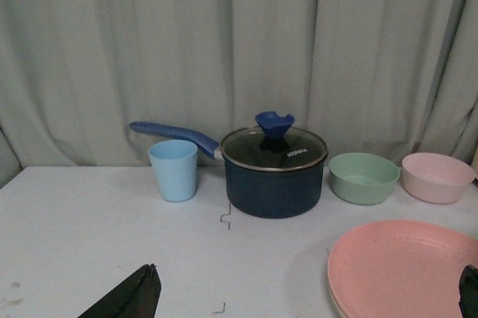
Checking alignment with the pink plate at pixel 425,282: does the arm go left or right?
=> Looks like right.
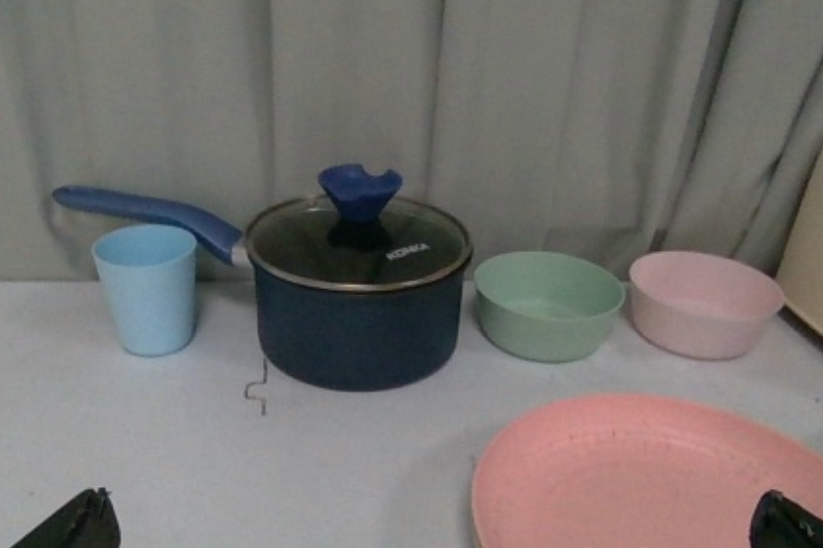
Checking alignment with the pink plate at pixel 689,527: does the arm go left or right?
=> Looks like right.
